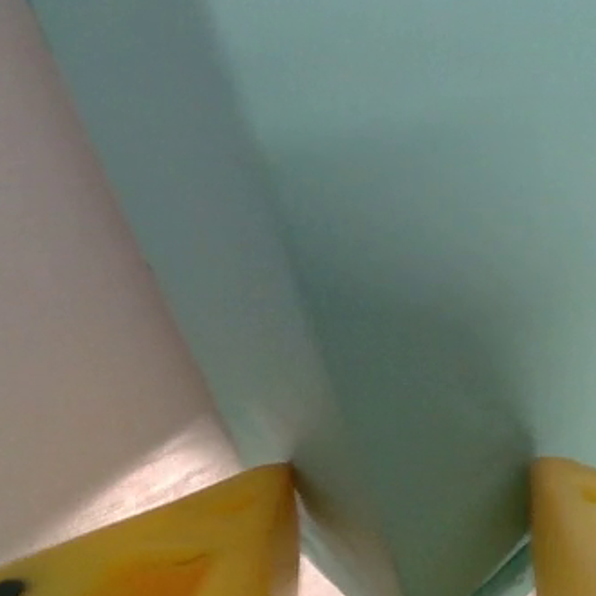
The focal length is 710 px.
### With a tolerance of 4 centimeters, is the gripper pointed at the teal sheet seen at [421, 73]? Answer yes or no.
No.

